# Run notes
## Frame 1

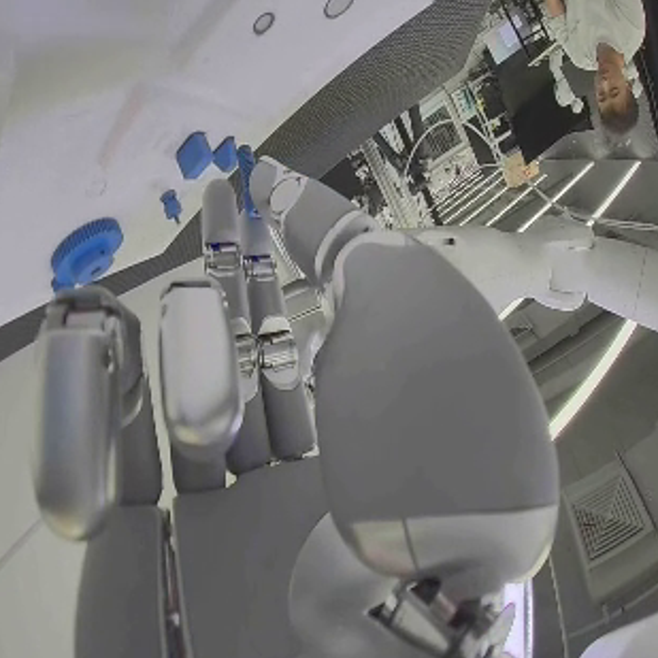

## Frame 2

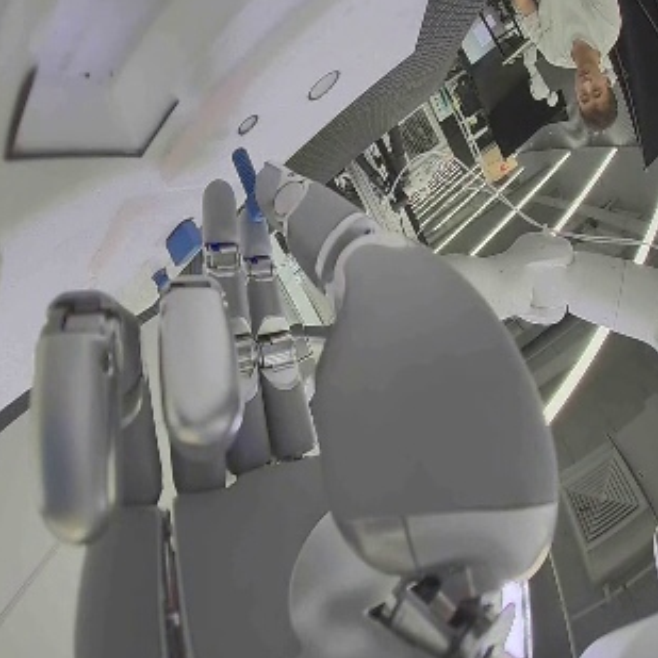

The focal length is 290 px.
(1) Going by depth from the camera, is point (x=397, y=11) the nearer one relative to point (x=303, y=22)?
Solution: no
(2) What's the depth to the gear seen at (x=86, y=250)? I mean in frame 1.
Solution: about 16.8 centimetres
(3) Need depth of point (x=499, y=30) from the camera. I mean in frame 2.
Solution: about 157.4 centimetres
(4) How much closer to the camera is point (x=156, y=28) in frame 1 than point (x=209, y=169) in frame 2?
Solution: 6.2 centimetres
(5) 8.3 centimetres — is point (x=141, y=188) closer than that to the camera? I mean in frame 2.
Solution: no
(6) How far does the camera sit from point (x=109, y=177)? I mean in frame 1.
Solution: about 13.9 centimetres
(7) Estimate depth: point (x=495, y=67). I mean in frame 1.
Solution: about 177.9 centimetres
